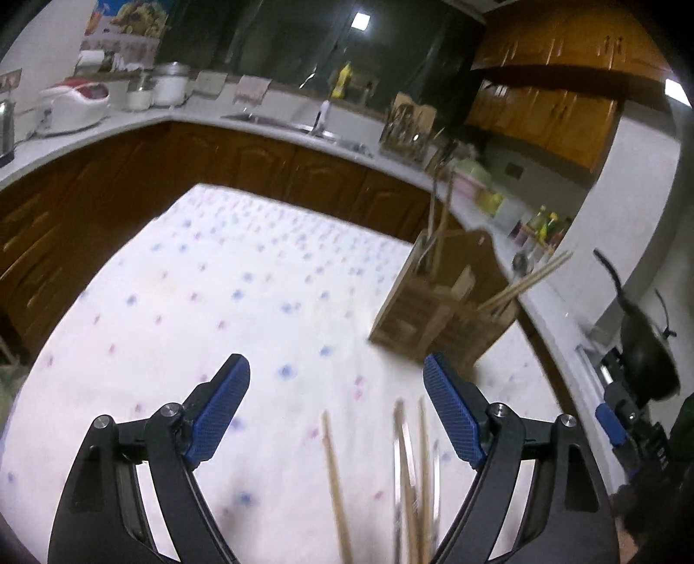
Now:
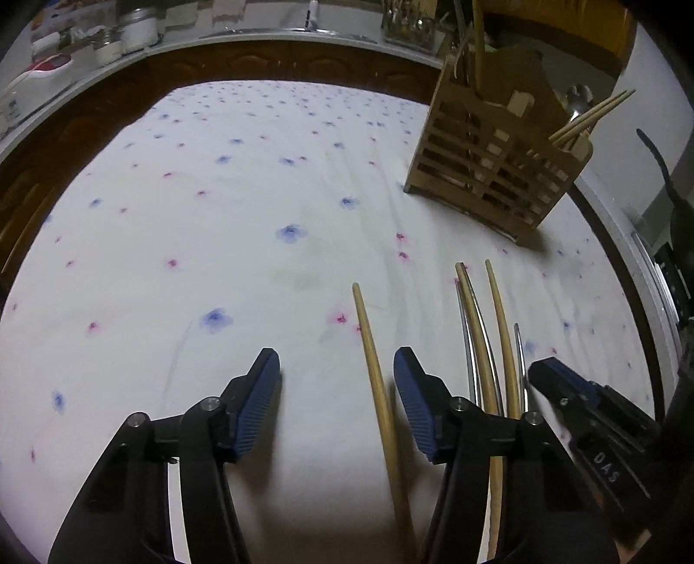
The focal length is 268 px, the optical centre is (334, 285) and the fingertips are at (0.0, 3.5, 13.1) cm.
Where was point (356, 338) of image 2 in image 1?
[321, 450]
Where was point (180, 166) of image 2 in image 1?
[202, 290]
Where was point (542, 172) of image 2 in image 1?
[473, 334]
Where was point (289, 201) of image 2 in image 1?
[284, 346]
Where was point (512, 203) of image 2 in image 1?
[449, 354]
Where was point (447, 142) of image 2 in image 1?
[403, 313]
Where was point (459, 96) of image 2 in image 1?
[417, 286]
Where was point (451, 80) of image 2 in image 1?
[414, 274]
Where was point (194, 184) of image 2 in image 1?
[214, 313]
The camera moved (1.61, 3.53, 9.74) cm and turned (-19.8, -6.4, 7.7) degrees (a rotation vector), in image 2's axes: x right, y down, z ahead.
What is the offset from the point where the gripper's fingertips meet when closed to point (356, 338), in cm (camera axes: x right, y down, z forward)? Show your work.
Same point in image 1: (321, 450)
Lens distortion: too large to triangulate
Depth by eye ~ 15.0 cm
Right of the camera = (x - centre x) * depth / focal length = (356 - 334) * 15.0 / 268 = 1.2 cm
Down from the camera = (y - centre y) * depth / focal length = (338 - 285) * 15.0 / 268 = 3.0 cm
Offset = (right, down, depth) - fingertips = (1.2, 3.0, 15.0) - (0.0, 3.5, 13.1) = (1.2, -0.5, 1.9) cm
Between the fingers? no
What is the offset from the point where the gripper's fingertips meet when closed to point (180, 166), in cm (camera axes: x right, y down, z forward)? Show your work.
Same point in image 1: (202, 290)
Lens distortion: too large to triangulate
Depth by eye ~ 20.9 cm
Right of the camera ~ -14.8 cm
Down from the camera ~ -11.4 cm
Offset = (right, down, depth) - fingertips = (-14.8, -11.4, 20.9) - (0.0, 3.5, 13.1) = (-14.8, -14.9, 7.8) cm
Between the fingers? no
